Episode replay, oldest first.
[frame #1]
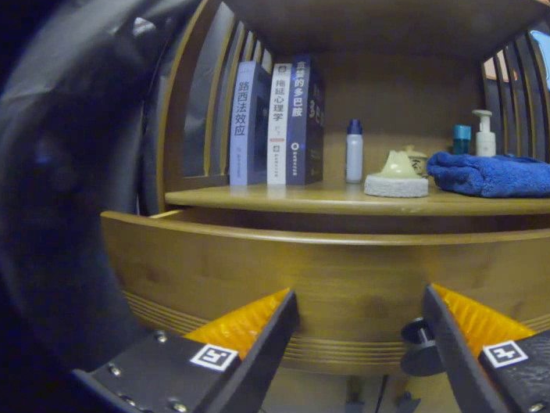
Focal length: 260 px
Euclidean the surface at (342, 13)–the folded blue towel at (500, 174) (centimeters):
42.4
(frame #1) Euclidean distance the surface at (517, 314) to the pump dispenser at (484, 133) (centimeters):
44.6
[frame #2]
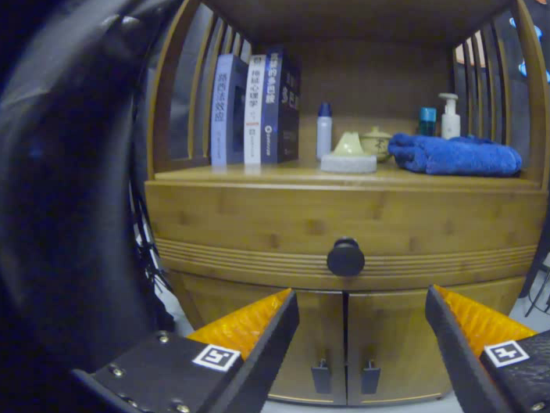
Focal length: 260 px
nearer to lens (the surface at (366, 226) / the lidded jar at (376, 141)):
surface at (366, 226)
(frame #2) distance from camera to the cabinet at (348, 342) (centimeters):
33.3
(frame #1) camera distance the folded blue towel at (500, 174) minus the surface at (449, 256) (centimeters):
7.6
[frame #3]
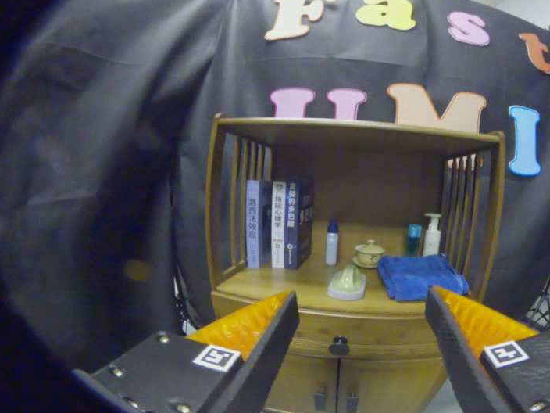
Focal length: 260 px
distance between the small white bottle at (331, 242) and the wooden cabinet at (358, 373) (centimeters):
39.8
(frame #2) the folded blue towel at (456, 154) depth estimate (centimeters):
25.1
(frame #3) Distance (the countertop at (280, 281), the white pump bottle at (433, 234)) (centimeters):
42.7
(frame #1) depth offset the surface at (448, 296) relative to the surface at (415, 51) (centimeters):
-32.1
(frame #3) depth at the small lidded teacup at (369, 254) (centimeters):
62.2
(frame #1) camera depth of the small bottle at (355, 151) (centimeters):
44.5
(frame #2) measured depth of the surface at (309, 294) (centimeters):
31.2
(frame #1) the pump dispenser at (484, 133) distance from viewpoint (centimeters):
36.4
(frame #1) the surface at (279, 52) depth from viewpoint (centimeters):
53.7
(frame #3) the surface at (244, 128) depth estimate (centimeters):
50.4
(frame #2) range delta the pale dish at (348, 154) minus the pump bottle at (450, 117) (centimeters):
-11.8
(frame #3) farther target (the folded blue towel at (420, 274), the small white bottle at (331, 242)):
small white bottle
